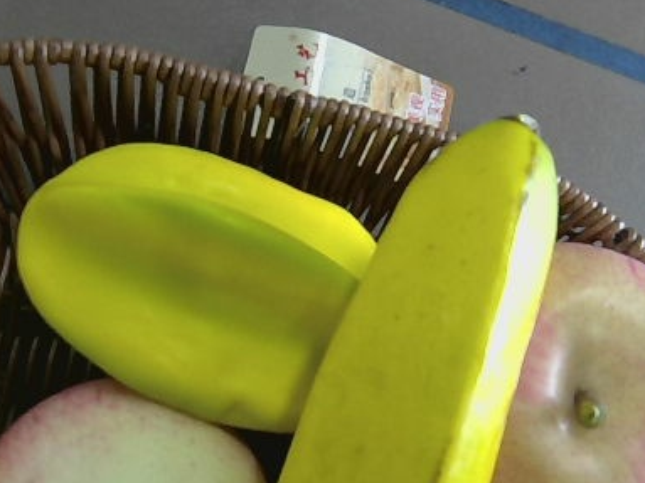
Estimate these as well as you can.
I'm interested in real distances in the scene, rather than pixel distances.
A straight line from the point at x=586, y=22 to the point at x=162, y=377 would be 8.2 inches long.
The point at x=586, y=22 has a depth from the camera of 11.6 inches.
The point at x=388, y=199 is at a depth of 9.4 inches.
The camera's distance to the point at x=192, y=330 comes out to 7.0 inches.
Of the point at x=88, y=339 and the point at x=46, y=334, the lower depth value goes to the point at x=88, y=339.
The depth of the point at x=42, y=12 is 9.8 inches.
